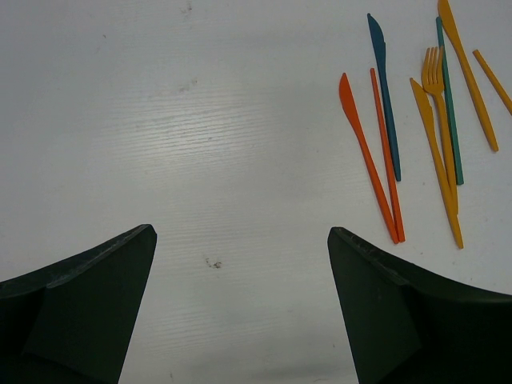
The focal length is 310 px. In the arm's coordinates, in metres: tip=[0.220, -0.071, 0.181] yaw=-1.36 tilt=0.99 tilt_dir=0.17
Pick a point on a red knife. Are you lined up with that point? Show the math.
Red knife: pixel (365, 154)
Where the gripper would land, going straight down: (237, 231)
Gap right in the picture ≈ 0.131 m
Gap up in the picture ≈ 0.081 m
Picture right, in the arm's axes = (cos(yaw), sin(yaw)) = (cos(-1.36), sin(-1.36)) = (0.209, -0.978)
Picture up, in the arm's axes = (-sin(yaw), cos(yaw)) = (0.978, 0.209)
Move = gap right × picture right + gap up × picture up = 0.131 × (0.209, -0.978) + 0.081 × (0.978, 0.209) = (0.107, -0.111) m
New position = tip + move = (0.220, -0.071) + (0.107, -0.111) = (0.327, -0.182) m
Distance to move = √(0.107² + (-0.111)²) = 0.154 m
Lined up (within 0.02 m)? 0.154 ≥ 0.02, so no
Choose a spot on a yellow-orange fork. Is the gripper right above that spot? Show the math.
Yellow-orange fork: pixel (441, 104)
Where the gripper would land, going straight down: (237, 231)
Gap right in the picture ≈ 0.215 m
Gap up in the picture ≈ 0.136 m
Picture right, in the arm's axes = (cos(yaw), sin(yaw)) = (cos(-1.36), sin(-1.36)) = (0.209, -0.978)
Picture up, in the arm's axes = (-sin(yaw), cos(yaw)) = (0.978, 0.209)
Move = gap right × picture right + gap up × picture up = 0.215 × (0.209, -0.978) + 0.136 × (0.978, 0.209) = (0.178, -0.182) m
New position = tip + move = (0.220, -0.071) + (0.178, -0.182) = (0.398, -0.253) m
Distance to move = √(0.178² + (-0.182)²) = 0.255 m
Lined up (within 0.02 m)? 0.255 ≥ 0.02, so no
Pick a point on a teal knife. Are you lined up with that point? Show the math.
Teal knife: pixel (384, 92)
Where the gripper would land, going straight down: (237, 231)
Gap right in the picture ≈ 0.153 m
Gap up in the picture ≈ 0.148 m
Picture right, in the arm's axes = (cos(yaw), sin(yaw)) = (cos(-1.36), sin(-1.36)) = (0.209, -0.978)
Picture up, in the arm's axes = (-sin(yaw), cos(yaw)) = (0.978, 0.209)
Move = gap right × picture right + gap up × picture up = 0.153 × (0.209, -0.978) + 0.148 × (0.978, 0.209) = (0.177, -0.119) m
New position = tip + move = (0.220, -0.071) + (0.177, -0.119) = (0.397, -0.190) m
Distance to move = √(0.177² + (-0.119)²) = 0.213 m
Lined up (within 0.02 m)? 0.213 ≥ 0.02, so no
